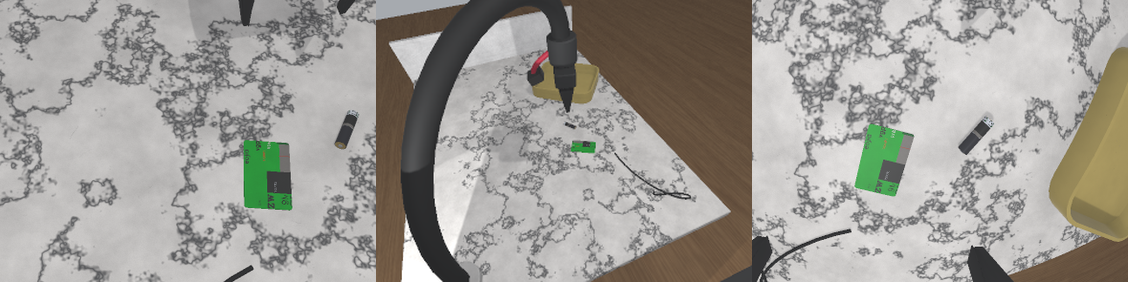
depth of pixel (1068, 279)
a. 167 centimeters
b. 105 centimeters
a. 167 centimeters
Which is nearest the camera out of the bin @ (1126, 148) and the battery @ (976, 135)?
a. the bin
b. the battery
b. the battery
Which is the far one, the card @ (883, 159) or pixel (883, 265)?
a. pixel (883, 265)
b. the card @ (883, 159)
a. pixel (883, 265)
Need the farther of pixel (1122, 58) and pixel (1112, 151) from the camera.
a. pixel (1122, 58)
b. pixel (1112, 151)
b. pixel (1112, 151)
